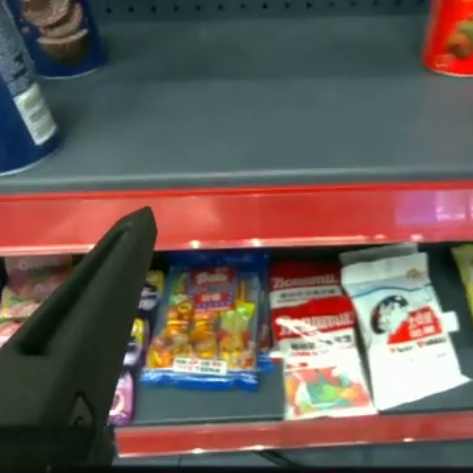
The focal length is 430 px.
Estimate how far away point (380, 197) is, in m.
0.276
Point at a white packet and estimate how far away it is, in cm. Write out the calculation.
Position in the image: (414, 361)
Opposite edges: (382, 261), (423, 396)
Size in the image = sqrt((423 - 382)^2 + (396 - 261)^2) = 141 px
Actual size ≈ 20.0 cm
Depth = focal length * actual size / size in the image = 430 * 20.0 / 141 = 61.0 cm
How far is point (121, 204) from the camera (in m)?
0.272
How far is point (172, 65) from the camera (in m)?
0.397
